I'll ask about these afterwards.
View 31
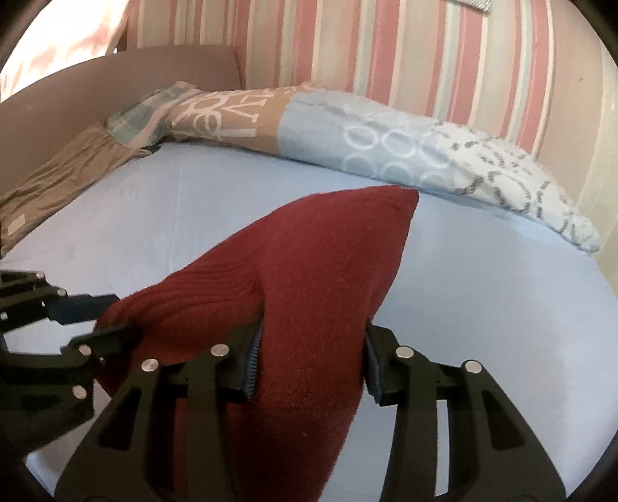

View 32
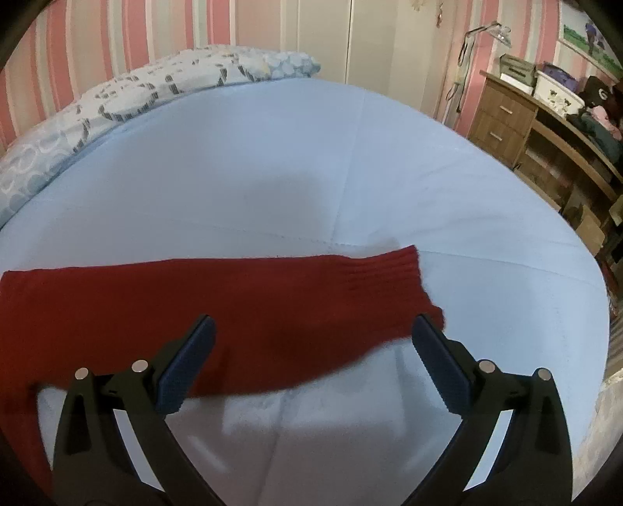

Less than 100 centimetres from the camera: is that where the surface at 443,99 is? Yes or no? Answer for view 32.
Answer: No.
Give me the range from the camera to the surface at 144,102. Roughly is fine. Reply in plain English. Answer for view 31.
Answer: Roughly 81 centimetres.
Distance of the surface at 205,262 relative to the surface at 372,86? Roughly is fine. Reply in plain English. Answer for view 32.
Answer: Close to 150 centimetres.
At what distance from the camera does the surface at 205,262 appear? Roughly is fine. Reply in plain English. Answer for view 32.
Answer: Looks like 18 centimetres.
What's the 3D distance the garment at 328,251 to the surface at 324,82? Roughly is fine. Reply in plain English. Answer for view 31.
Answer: Roughly 160 centimetres in a straight line.
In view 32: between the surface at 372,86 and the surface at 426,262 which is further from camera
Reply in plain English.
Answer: Farther: the surface at 372,86
